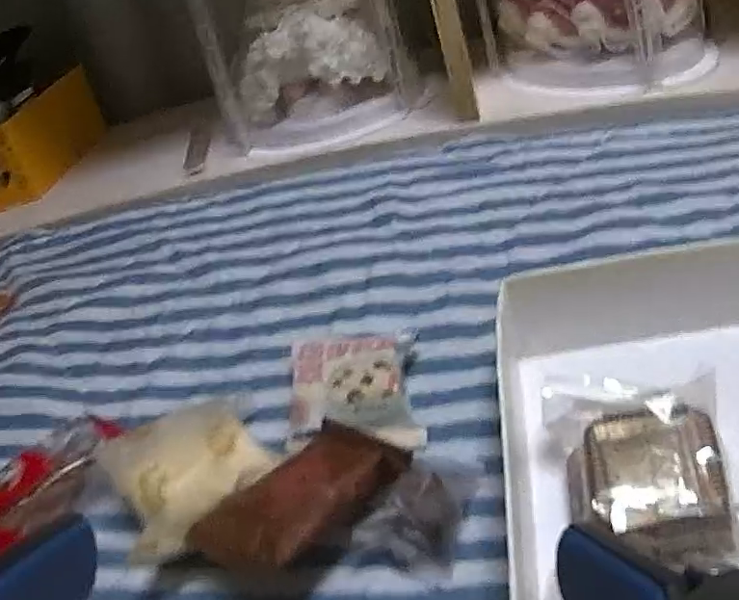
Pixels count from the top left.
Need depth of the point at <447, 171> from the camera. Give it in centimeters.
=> Roughly 48.4 cm from the viewpoint.
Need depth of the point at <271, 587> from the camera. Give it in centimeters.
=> Roughly 27.6 cm from the viewpoint.
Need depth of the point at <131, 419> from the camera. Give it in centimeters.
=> Roughly 36.5 cm from the viewpoint.
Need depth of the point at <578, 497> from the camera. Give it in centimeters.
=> Roughly 25.7 cm from the viewpoint.
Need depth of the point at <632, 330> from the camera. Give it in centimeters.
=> Roughly 33.1 cm from the viewpoint.
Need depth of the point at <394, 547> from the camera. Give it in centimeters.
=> Roughly 27.1 cm from the viewpoint.
